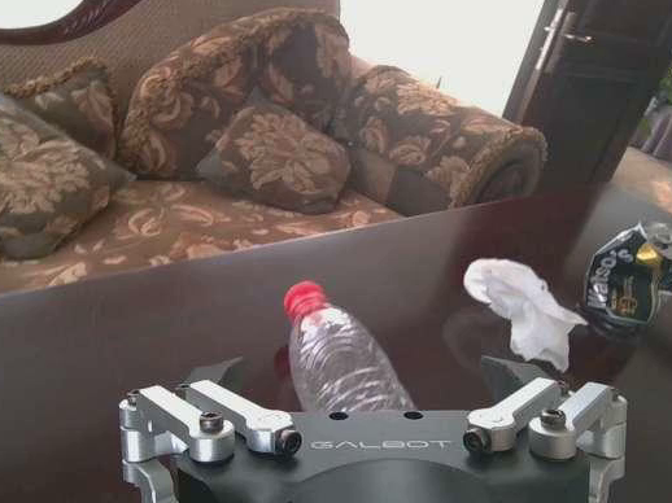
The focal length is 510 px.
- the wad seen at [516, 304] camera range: 1.5 ft
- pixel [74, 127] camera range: 4.1 ft
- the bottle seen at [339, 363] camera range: 1.0 ft
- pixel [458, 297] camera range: 1.6 ft
